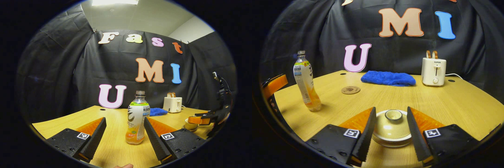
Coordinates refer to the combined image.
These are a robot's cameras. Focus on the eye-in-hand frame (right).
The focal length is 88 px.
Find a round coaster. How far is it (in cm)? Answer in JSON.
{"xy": [350, 90], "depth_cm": 39.5}
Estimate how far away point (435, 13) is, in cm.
54.9
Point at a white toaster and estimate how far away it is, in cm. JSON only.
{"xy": [434, 70], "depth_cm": 45.1}
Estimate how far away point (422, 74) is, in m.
0.57
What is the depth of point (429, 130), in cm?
6.9
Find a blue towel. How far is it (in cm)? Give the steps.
Position in the image: (388, 78)
Edges: (362, 76), (415, 80)
Apparent size = sqrt((415 - 362)^2 + (80 - 76)^2) = 53 px
True size ≈ 32.7 cm
Distance from the camera = focal length * true size / apparent size = 88 * 32.7 / 53 = 54.3 cm
